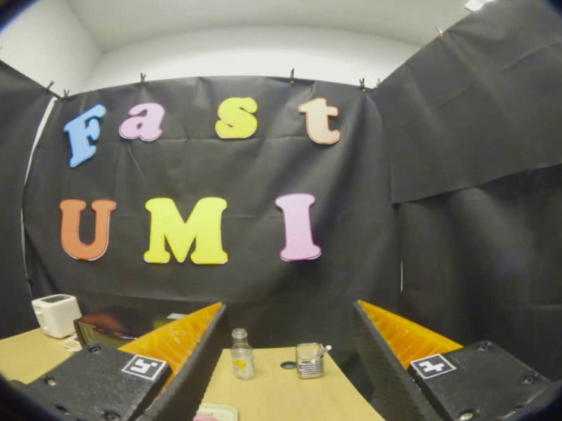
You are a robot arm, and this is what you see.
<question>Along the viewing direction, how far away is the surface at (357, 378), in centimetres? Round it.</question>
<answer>82 centimetres from the camera.</answer>
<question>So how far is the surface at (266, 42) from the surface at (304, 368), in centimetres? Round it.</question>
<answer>approx 199 centimetres</answer>
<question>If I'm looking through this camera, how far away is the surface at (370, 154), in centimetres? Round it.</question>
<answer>About 111 centimetres.</answer>
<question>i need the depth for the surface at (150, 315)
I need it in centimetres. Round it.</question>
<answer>The camera is 84 centimetres from the surface at (150, 315).</answer>
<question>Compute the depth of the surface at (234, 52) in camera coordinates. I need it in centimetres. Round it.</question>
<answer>Depth: 122 centimetres.</answer>
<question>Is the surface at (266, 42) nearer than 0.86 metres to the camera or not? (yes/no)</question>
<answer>No</answer>
